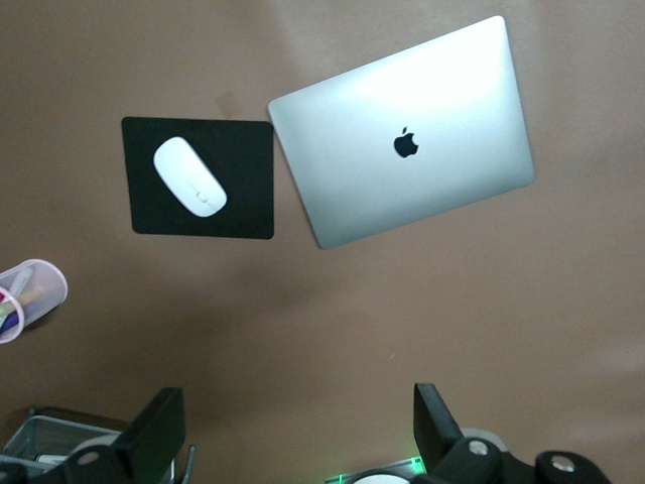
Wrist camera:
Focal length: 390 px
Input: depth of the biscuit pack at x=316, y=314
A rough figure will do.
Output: Not in this picture.
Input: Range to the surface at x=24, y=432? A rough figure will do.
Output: Around 64 cm.
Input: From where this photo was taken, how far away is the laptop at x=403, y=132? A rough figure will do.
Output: Around 50 cm.
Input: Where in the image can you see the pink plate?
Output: Not found.
